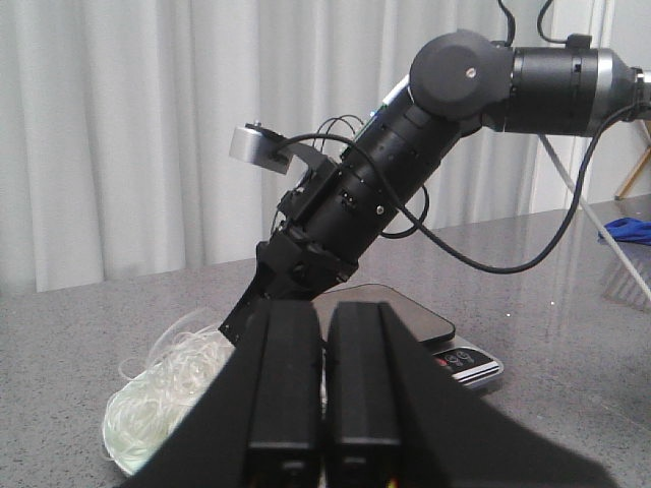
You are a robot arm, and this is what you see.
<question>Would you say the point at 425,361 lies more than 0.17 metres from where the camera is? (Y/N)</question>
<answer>N</answer>
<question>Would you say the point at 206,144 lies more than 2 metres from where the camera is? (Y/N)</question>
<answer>N</answer>
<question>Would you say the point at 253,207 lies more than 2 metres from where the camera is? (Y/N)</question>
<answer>N</answer>
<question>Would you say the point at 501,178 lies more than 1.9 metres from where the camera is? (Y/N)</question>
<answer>N</answer>
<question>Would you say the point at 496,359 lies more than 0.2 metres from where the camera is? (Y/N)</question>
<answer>Y</answer>
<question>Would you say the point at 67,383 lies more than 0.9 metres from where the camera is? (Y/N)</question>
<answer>N</answer>
